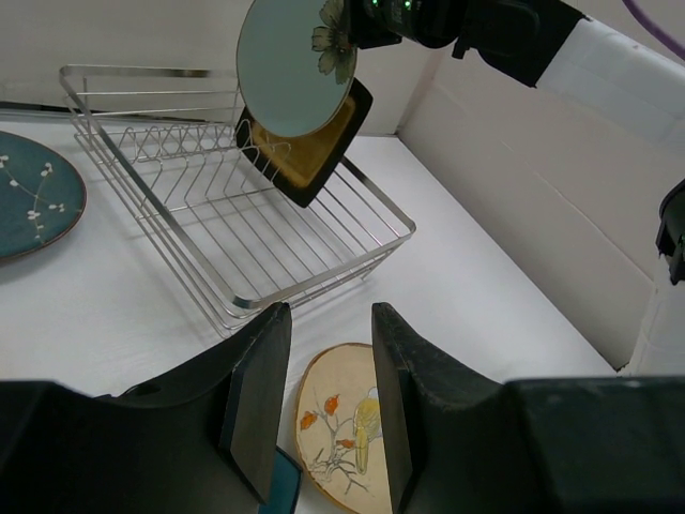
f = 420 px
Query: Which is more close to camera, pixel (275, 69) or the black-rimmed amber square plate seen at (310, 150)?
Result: Pixel (275, 69)
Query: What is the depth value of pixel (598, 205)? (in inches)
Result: 30.3 in
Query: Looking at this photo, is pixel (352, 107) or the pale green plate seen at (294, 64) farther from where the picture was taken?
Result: Pixel (352, 107)
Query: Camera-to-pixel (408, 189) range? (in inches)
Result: 34.9 in
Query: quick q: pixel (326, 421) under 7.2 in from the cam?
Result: No
